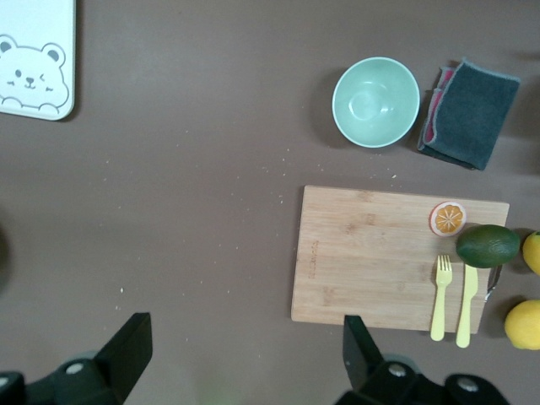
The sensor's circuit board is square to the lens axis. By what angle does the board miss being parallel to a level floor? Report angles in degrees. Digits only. 12
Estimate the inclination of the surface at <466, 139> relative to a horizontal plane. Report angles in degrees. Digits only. 17
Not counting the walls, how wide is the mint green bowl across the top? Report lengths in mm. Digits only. 109
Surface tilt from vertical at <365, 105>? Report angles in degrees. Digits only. 87
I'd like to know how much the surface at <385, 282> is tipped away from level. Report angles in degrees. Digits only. 0
